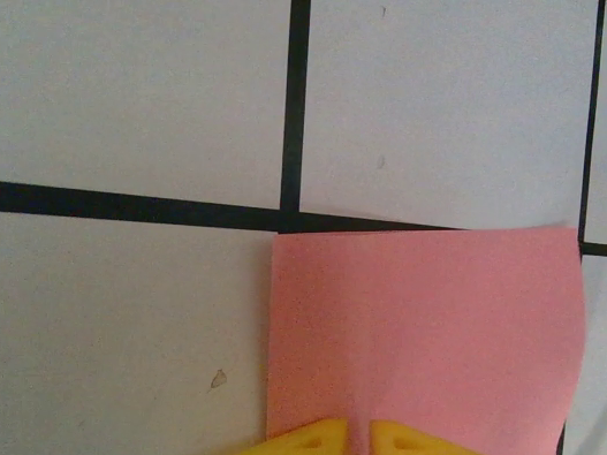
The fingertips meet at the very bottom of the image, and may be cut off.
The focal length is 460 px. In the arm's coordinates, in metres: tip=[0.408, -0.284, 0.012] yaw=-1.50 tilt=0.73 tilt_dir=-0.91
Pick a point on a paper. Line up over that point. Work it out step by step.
Paper: pixel (426, 319)
Going straight down, the gripper lands at: (349, 436)
Gap right in the picture ≈ 0.021 m
Gap up in the picture ≈ 0.023 m
Picture right, in the arm's axes = (cos(yaw), sin(yaw)) = (cos(-1.50), sin(-1.50)) = (0.071, -0.997)
Picture up, in the arm's axes = (-sin(yaw), cos(yaw)) = (0.997, 0.071)
Move = gap right × picture right + gap up × picture up = 0.021 × (0.071, -0.997) + 0.023 × (0.997, 0.071) = (0.024, -0.019) m
Target = tip + move = (0.408, -0.284) + (0.024, -0.019) = (0.432, -0.303) m
Length of the move = √(0.024² + (-0.019)²) = 0.031 m
Lined up before moving (within 0.02 m)? 0.031 ≥ 0.02, so no
